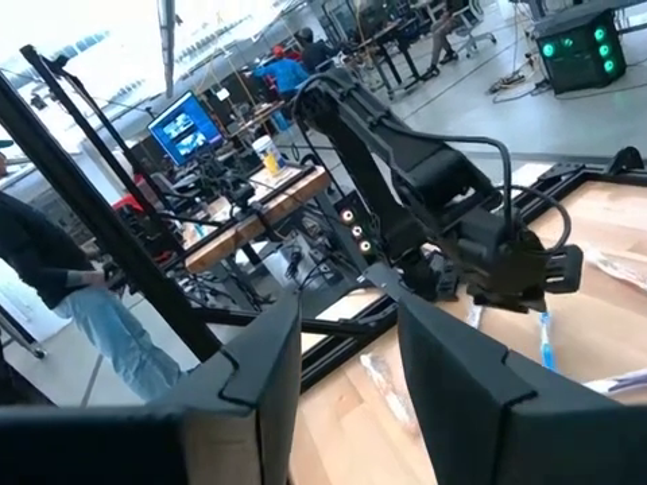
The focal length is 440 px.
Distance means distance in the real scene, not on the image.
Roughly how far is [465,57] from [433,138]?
241.97 inches

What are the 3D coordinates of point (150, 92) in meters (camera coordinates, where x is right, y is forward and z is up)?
(-1.860, 4.621, 1.612)

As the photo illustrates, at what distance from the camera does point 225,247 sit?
75.09 inches

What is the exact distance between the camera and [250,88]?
498.2cm

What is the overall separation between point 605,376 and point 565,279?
11.9 centimetres

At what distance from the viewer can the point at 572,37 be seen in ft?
10.67

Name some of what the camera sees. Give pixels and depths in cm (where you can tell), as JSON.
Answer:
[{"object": "person", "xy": [33, 256]}, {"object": "toothbrush", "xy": [543, 341], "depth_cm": 56.4}]

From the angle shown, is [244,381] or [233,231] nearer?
[244,381]

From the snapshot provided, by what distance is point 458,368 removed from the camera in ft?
0.24

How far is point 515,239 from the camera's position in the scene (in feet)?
1.46

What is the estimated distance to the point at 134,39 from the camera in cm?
446.8

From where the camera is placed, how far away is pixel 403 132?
19.78 inches

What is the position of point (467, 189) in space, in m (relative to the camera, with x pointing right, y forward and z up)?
(0.156, 0.478, 0.058)

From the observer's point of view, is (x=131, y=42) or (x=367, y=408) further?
(x=131, y=42)

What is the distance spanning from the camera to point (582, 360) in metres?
0.52

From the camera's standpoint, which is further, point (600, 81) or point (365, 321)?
point (600, 81)

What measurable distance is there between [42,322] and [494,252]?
5965 millimetres

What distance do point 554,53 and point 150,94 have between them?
151.97 inches
